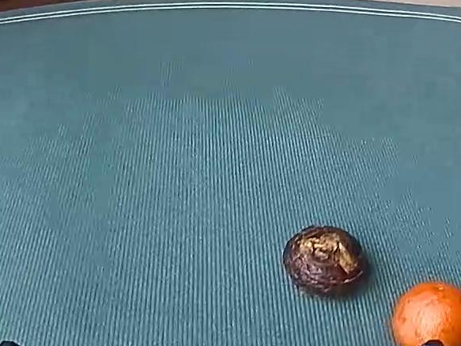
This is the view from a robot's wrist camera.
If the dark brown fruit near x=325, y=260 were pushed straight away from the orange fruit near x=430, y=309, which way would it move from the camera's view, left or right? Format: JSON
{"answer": "left"}
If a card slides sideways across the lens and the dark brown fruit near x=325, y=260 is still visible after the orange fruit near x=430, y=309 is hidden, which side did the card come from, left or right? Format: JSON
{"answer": "right"}
